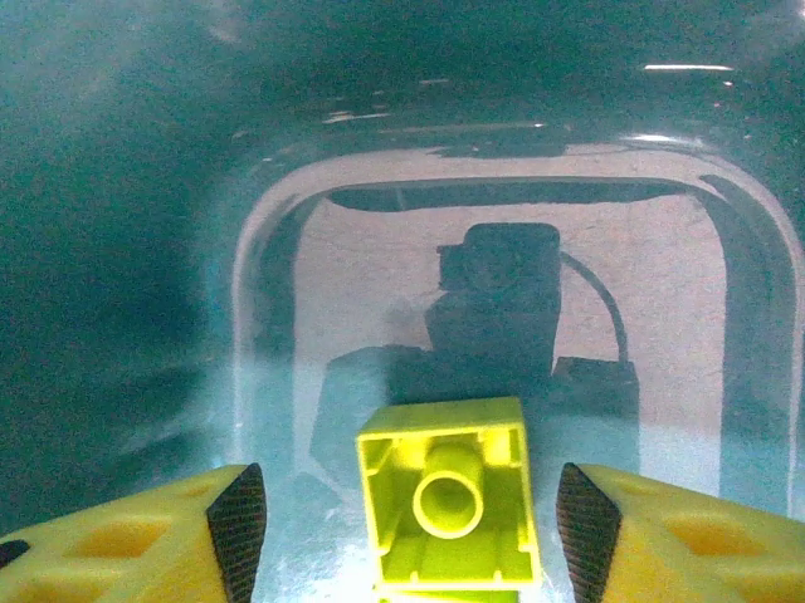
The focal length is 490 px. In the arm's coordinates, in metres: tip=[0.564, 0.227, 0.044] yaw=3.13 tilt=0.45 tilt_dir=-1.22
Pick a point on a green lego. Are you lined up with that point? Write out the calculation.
Green lego: pixel (447, 509)
Where the gripper would land: (417, 474)
Error right in the picture ≈ 0.006 m
Error up in the picture ≈ -0.008 m
Picture right, in the arm's axes = (cos(yaw), sin(yaw)) = (cos(3.13), sin(3.13)) = (-1.000, 0.012)
Picture up, in the arm's axes = (-sin(yaw), cos(yaw)) = (-0.012, -1.000)
Move = error right × picture right + error up × picture up = 0.006 × (-1.000, 0.012) + (-0.008) × (-0.012, -1.000) = (-0.006, 0.008) m
Target = tip + move = (0.564, 0.227) + (-0.006, 0.008) = (0.558, 0.235) m
Distance to move = √((-0.006)² + 0.008²) = 0.010 m
Lined up (within 0.02 m)? 0.010 < 0.02, so yes
